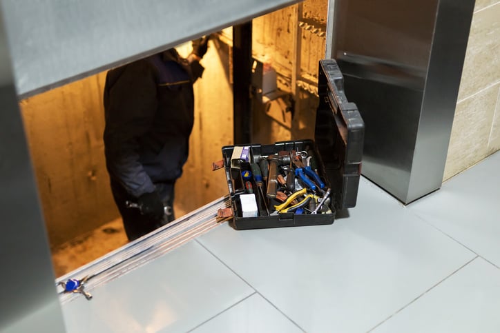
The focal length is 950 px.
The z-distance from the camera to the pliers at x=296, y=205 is 9.3 ft.
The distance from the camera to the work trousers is 13.6 ft.
